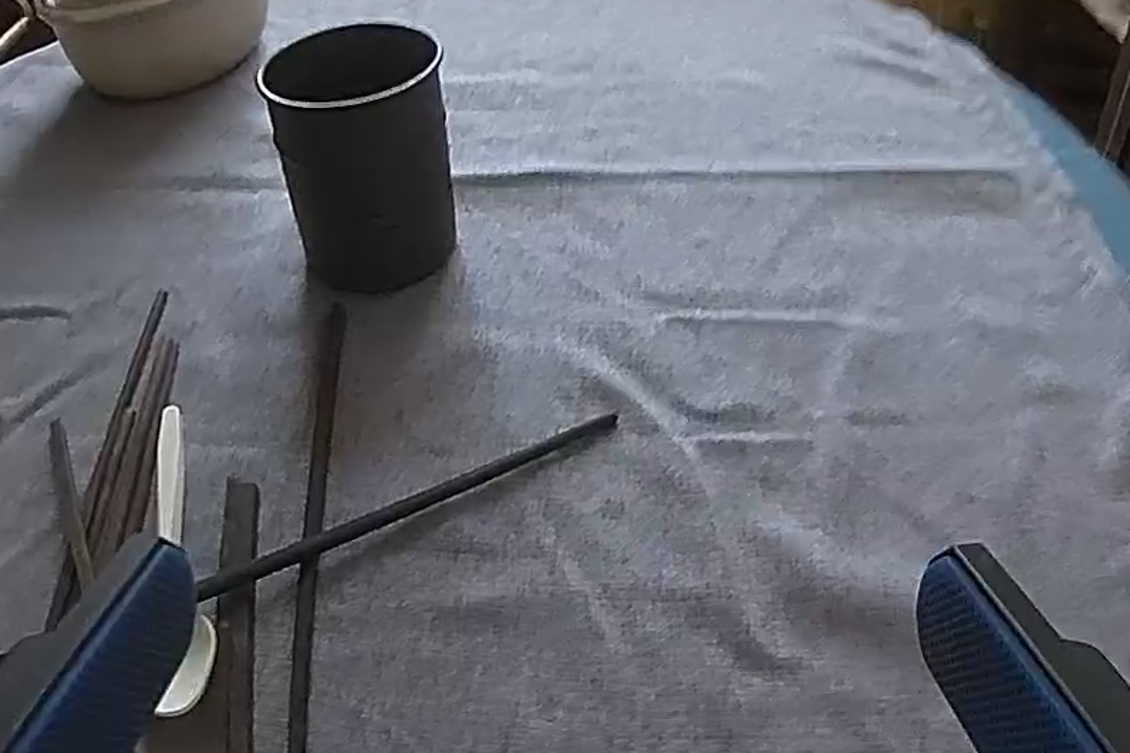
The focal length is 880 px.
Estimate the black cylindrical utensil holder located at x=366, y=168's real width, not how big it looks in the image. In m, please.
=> approx. 0.07 metres
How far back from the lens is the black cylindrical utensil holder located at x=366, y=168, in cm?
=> approx. 36 centimetres
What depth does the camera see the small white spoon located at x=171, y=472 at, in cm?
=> approx. 32 centimetres
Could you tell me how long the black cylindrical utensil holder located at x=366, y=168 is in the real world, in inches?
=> approx. 5 inches
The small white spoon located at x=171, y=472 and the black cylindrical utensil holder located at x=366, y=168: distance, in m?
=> approx. 0.15 metres
